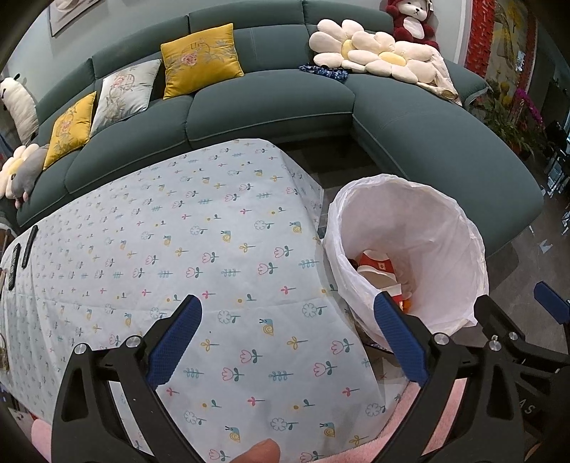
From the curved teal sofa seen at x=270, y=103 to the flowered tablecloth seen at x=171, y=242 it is 665 mm.
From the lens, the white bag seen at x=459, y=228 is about 273 mm away.
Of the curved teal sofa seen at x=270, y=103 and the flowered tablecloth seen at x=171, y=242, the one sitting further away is the curved teal sofa.
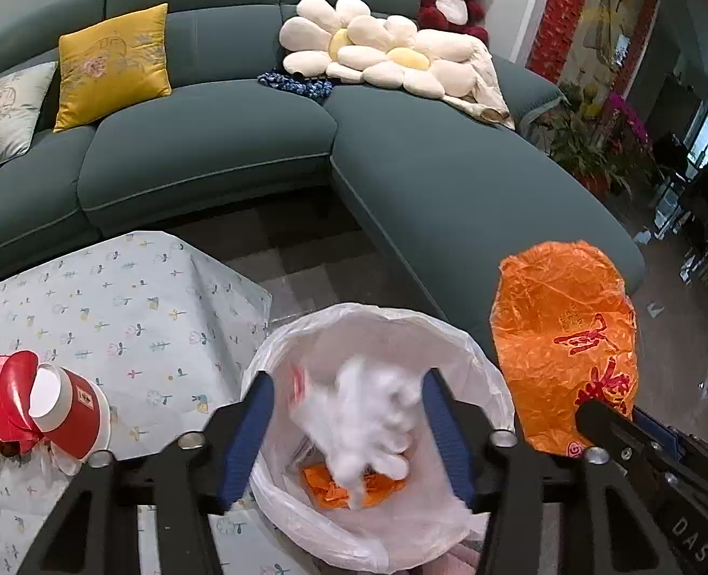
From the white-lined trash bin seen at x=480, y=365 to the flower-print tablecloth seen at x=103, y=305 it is 424 mm.
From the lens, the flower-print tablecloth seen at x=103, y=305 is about 304 mm away.
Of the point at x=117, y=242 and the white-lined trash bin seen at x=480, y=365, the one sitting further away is the point at x=117, y=242.
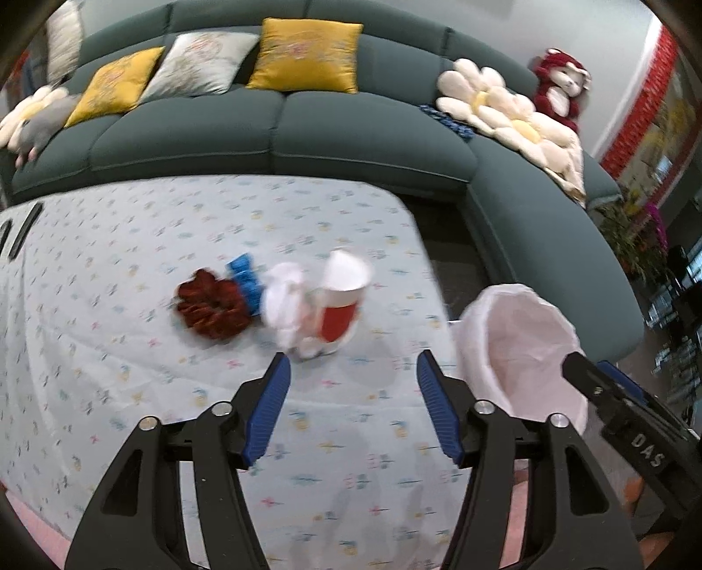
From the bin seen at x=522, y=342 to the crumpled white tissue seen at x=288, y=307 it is 403 mm.
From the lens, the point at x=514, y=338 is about 413 mm away.
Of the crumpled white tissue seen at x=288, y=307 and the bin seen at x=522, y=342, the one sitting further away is the bin.
